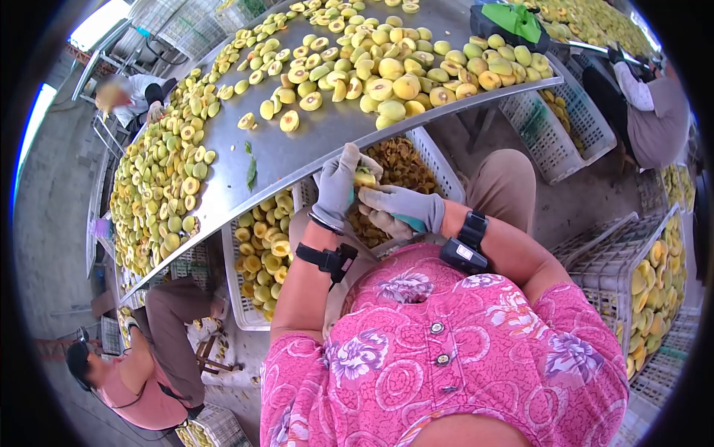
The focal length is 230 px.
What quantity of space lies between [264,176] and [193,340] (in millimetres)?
1292

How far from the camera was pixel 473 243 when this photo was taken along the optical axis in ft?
1.028

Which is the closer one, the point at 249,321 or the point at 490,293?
the point at 490,293

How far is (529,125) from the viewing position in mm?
726

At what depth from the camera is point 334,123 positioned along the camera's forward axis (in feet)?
1.789

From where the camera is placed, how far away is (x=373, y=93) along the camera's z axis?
465 mm

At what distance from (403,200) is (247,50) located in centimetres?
104.9

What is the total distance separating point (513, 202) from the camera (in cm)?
35.6

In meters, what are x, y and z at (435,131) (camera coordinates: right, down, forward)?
(0.310, -0.419, 0.892)

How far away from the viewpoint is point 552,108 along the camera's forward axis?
0.615 meters

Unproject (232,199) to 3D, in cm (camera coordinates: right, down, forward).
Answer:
(-38.6, -8.5, 59.1)

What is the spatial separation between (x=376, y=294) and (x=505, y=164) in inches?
13.54

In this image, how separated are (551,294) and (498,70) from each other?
538 millimetres

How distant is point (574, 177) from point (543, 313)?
3.585ft

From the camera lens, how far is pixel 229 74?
71.7 centimetres

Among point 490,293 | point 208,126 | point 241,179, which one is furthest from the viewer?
point 208,126

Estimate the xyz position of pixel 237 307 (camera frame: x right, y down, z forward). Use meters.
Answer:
(-0.456, 0.285, 0.700)

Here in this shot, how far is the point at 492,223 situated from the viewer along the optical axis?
1.013 feet

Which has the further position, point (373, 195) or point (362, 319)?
point (373, 195)

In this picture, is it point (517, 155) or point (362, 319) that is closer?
point (362, 319)

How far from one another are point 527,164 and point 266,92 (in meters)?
0.804

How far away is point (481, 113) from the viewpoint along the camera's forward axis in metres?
0.579

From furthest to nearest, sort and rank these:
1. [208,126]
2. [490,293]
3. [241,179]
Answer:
[208,126], [241,179], [490,293]
